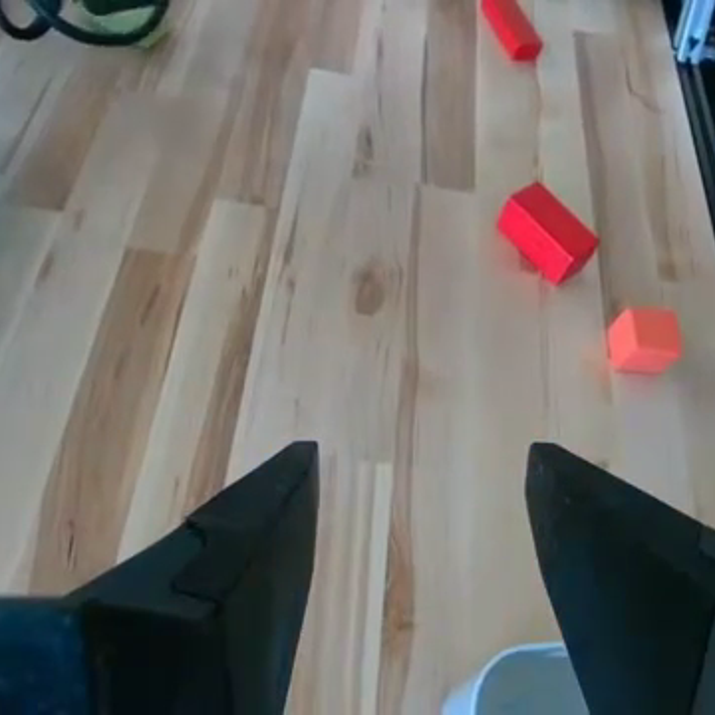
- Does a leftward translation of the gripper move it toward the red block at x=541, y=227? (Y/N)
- N
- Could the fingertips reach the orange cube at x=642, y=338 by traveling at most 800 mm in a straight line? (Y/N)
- Y
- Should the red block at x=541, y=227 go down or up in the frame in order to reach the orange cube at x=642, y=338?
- down
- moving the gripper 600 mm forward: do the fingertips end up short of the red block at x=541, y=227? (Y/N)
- N
